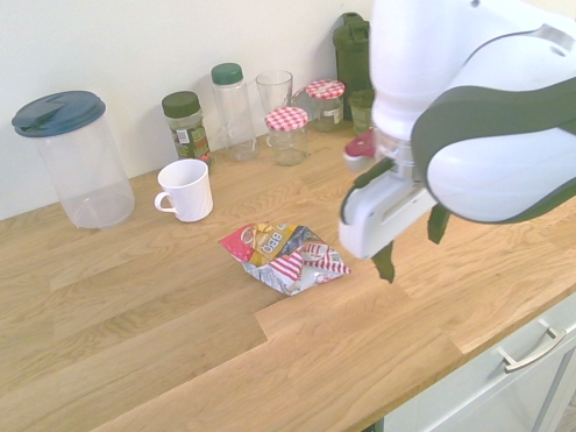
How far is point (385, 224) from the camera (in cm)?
44.9
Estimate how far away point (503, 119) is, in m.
0.251
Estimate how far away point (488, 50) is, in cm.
31.3
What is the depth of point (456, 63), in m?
0.347
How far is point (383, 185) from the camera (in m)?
0.428
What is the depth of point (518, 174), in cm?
25.8
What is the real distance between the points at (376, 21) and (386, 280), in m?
0.307
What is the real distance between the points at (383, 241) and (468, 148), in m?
0.213
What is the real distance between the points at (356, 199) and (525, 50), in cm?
18.8
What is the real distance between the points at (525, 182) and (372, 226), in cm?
19.1
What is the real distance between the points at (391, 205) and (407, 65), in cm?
14.6
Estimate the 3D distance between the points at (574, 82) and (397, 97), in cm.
15.1
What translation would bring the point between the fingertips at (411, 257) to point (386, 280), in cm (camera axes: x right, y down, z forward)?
-3.4, 2.1, -2.9
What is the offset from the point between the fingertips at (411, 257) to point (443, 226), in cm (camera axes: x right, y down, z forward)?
3.7, -4.0, -1.0
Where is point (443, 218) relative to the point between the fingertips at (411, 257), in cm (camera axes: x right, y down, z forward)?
3.4, -5.1, -2.2
